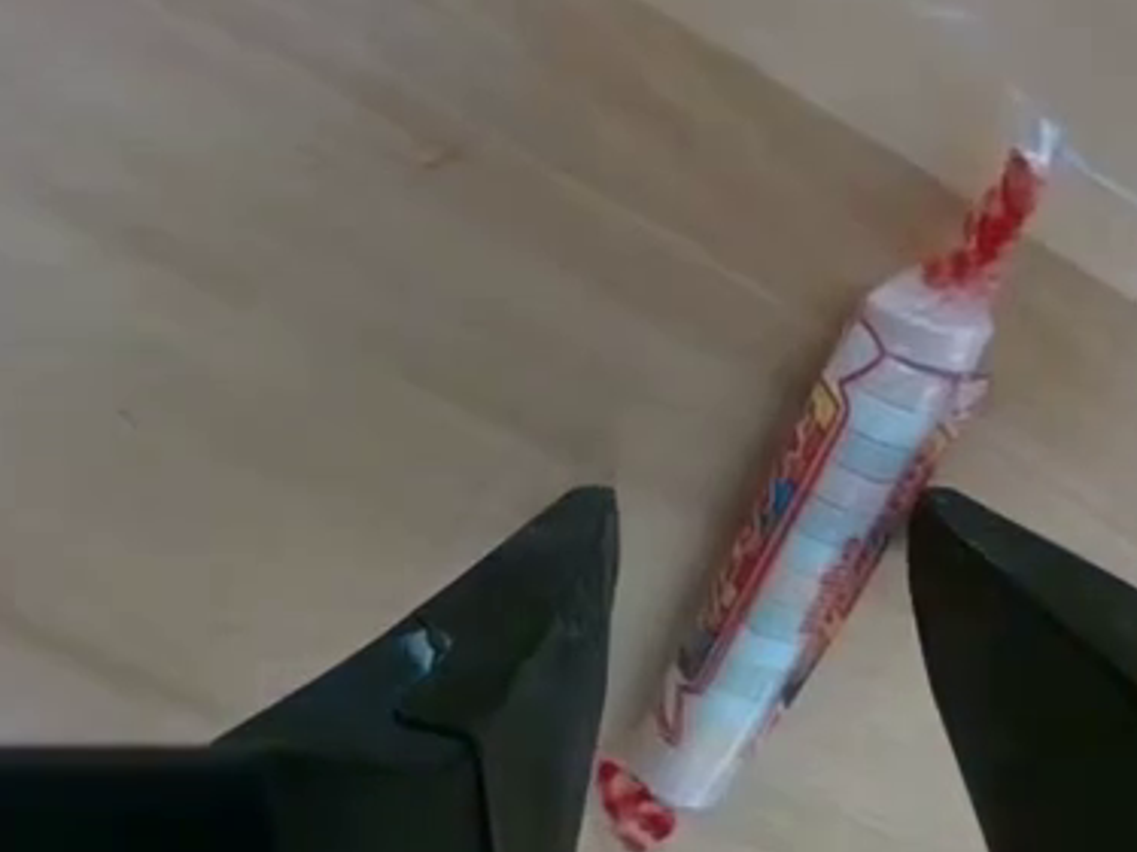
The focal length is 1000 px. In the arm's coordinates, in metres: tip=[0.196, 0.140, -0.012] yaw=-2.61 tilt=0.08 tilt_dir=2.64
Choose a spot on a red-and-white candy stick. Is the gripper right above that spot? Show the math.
Red-and-white candy stick: pixel (822, 549)
Where the gripper would land: (785, 544)
Gap right in the picture ≈ 0.002 m
Gap up in the picture ≈ 0.003 m
Picture right, in the arm's axes = (cos(yaw), sin(yaw)) = (cos(-2.61), sin(-2.61)) = (-0.862, -0.507)
Picture up, in the arm's axes = (-sin(yaw), cos(yaw)) = (0.507, -0.862)
Move = gap right · picture right + gap up · picture up = 0.002 · (-0.862, -0.507) + 0.003 · (0.507, -0.862) = (0.000, -0.004) m
Target = tip + move = (0.196, 0.140) + (0.000, -0.004) = (0.196, 0.136) m
Length of the move = √(0.000² + (-0.004)²) = 0.004 m
Lined up (within 0.02 m)? 0.004 < 0.02, so yes
